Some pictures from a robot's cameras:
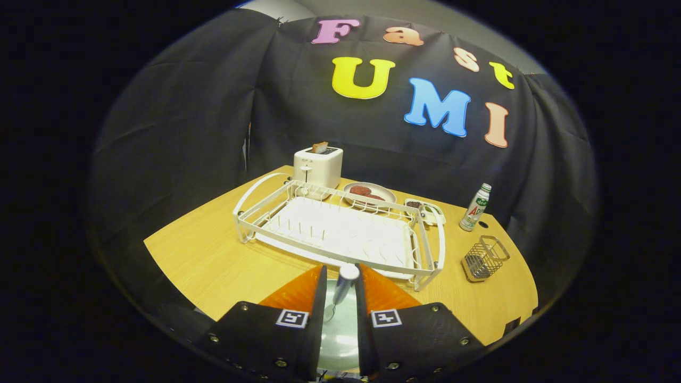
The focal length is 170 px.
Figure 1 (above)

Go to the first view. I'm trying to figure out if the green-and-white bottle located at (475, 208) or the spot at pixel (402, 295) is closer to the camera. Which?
the spot at pixel (402, 295)
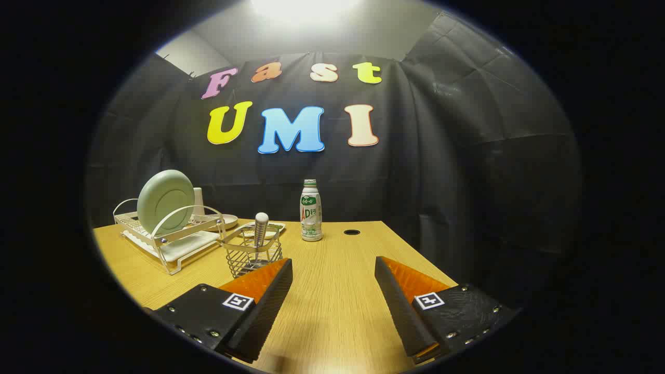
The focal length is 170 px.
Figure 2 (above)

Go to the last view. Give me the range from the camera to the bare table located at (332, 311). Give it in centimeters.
approximately 17.3cm
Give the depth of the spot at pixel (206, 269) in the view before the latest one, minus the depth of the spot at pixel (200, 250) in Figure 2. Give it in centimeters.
-6.4cm
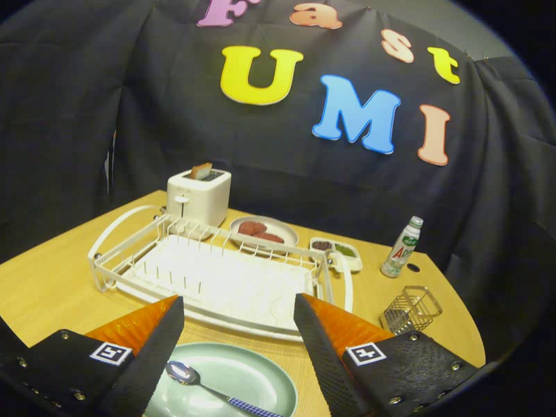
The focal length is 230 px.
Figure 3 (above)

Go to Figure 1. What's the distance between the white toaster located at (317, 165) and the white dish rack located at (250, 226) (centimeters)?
approximately 28.4cm
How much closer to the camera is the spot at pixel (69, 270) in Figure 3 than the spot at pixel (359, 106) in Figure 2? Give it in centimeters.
58.0cm
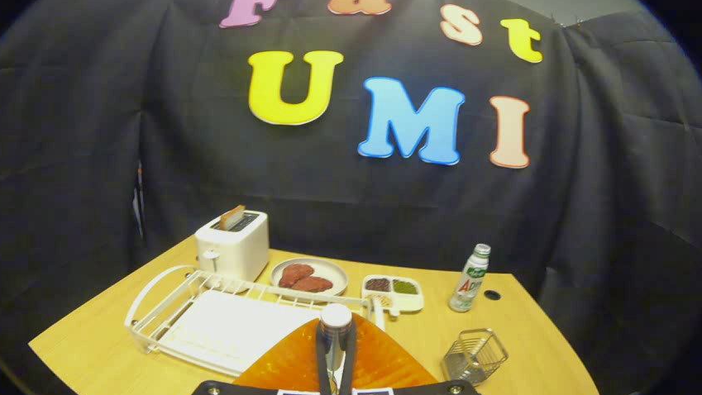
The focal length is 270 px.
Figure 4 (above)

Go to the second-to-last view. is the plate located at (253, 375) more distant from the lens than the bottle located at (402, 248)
no
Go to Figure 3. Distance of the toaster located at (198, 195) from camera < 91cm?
yes
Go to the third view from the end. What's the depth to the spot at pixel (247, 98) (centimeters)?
approximately 82.1cm
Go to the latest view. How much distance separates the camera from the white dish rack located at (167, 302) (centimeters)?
approximately 38.5cm
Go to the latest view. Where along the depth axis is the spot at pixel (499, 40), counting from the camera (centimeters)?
approximately 81.2cm
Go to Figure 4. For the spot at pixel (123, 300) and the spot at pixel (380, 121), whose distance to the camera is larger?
the spot at pixel (380, 121)
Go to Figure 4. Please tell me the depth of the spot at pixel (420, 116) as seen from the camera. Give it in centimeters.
approximately 88.6cm
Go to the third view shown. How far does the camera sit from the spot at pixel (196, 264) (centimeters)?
approximately 45.2cm
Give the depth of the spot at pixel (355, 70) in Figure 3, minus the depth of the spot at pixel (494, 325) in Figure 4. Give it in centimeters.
21.9cm
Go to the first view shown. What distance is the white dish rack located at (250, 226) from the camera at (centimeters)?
approximately 31.8cm
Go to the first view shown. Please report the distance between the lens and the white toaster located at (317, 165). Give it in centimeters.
approximately 50.8cm
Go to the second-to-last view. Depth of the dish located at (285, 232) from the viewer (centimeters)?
approximately 71.7cm
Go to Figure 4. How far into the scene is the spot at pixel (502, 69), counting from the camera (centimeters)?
approximately 84.1cm
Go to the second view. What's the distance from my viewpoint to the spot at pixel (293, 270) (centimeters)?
approximately 30.1cm
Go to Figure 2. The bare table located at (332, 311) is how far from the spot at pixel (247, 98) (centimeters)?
approximately 123.8cm
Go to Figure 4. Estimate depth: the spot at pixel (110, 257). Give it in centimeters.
approximately 69.1cm
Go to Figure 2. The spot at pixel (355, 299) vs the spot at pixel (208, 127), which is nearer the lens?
the spot at pixel (355, 299)
